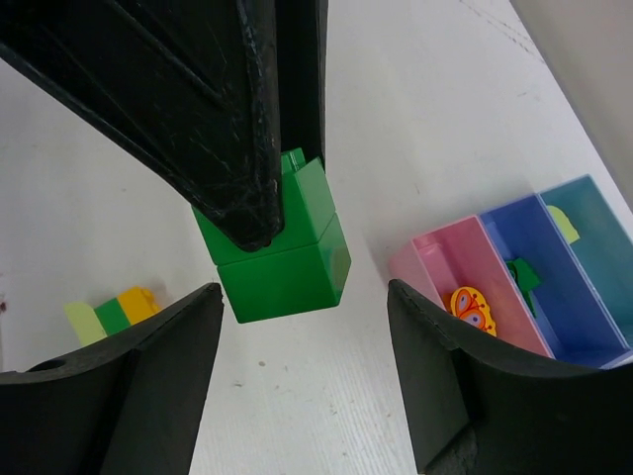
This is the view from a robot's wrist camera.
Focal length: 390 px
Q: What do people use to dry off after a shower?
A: A towel
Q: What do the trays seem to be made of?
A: Plastic
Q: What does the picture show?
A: A black gripper holds green toy bricks above a white table, with more bricks on the left and pink, blue and teal trays on the right.
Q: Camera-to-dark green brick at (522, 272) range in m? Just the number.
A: 0.407
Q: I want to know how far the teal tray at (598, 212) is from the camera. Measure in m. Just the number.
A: 0.404
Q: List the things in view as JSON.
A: ["black gripper", "green bricks", "yellow and orange bricks", "pink tray", "blue tray", "teal tray", "white table"]
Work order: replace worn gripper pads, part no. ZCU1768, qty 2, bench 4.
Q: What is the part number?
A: ZCU1768
